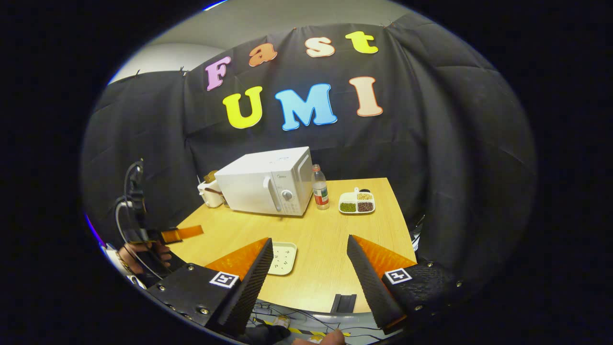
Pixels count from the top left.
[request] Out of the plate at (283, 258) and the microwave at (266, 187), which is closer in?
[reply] Pretty sure it's the plate.
